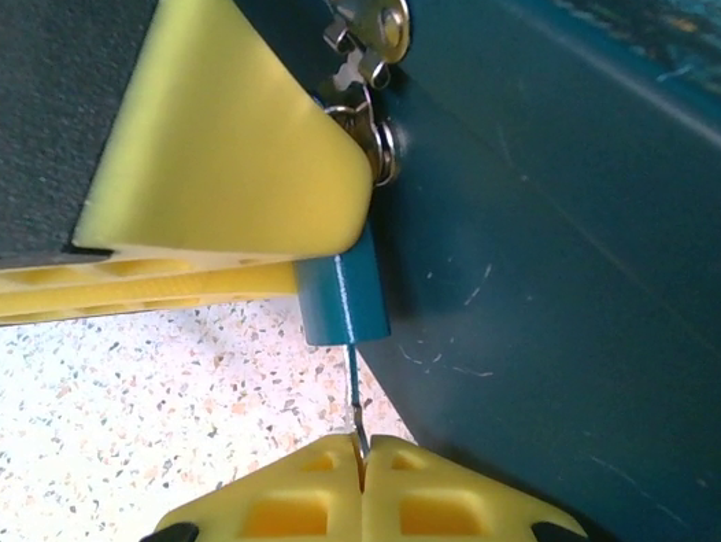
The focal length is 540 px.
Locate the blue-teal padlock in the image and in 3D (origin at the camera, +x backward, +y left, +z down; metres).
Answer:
(341, 294), at (-0.080, 0.003, 0.003)

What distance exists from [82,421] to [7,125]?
16.9 centimetres

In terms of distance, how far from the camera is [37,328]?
21.9 cm

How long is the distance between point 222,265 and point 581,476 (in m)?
0.052

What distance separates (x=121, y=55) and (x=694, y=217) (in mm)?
55

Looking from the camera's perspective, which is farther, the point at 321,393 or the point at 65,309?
the point at 321,393

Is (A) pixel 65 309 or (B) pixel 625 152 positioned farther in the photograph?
(A) pixel 65 309

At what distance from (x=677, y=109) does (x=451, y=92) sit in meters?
0.027

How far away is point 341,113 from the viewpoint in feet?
0.275

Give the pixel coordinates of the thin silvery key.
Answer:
(354, 404)

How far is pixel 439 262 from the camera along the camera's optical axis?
0.261 feet

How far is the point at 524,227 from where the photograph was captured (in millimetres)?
61

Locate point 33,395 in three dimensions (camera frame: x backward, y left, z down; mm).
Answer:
(-203, 125, 48)

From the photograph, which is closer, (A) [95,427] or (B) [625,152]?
(B) [625,152]

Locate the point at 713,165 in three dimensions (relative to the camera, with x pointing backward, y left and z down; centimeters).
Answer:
(-3.7, -2.4, -0.7)

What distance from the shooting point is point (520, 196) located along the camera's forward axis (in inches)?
2.35

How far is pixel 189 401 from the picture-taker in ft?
0.603

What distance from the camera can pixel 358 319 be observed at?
0.081m

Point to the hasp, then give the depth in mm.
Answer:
[363, 6], 68 mm

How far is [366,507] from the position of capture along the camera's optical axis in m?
0.068
